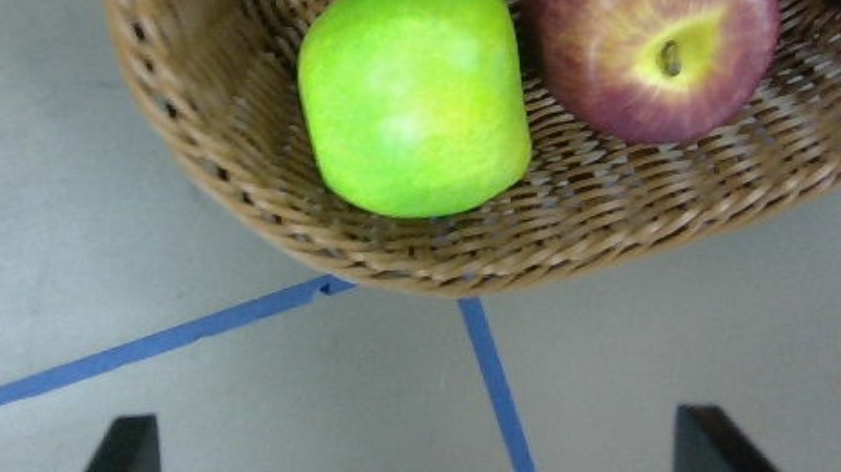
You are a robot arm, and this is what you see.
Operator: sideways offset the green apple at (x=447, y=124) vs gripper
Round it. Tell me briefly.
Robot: Measured left/right from the fingertips, the green apple at (x=447, y=124) sits 2 centimetres to the right.
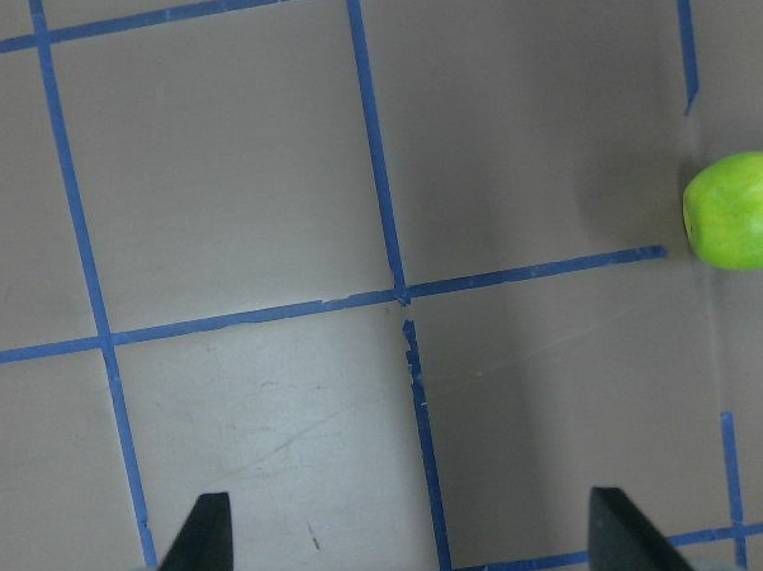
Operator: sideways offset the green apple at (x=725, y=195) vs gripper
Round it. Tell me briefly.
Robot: Measured left/right from the fingertips, the green apple at (x=725, y=195) sits 23 centimetres to the right.
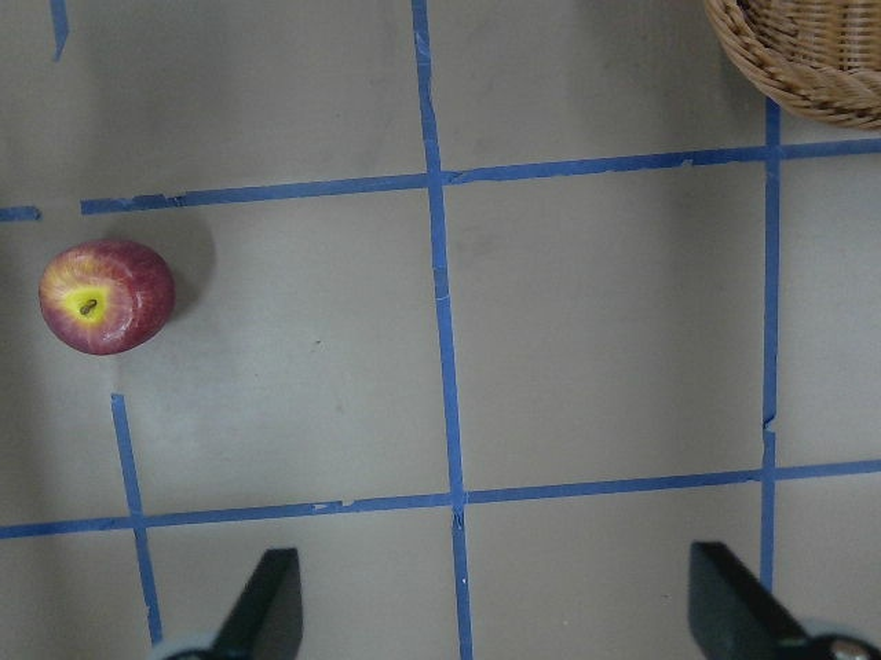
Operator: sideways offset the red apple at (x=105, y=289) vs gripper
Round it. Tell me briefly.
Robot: Measured left/right from the fingertips, the red apple at (x=105, y=289) sits 22 centimetres to the left.
